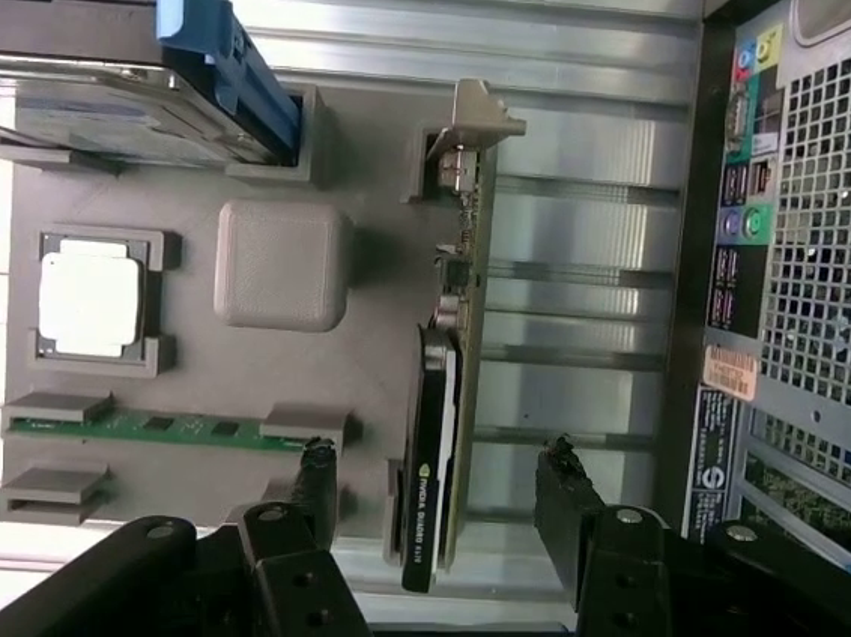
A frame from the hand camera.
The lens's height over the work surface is 27.5cm.
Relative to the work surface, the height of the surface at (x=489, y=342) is 0.0cm.
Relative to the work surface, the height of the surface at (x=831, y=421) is 9.8cm.
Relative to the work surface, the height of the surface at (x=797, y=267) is 7.2cm.
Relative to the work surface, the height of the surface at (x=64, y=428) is 2.4cm.
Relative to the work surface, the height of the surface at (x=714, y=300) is 2.3cm.
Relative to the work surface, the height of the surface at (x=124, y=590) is 19.1cm.
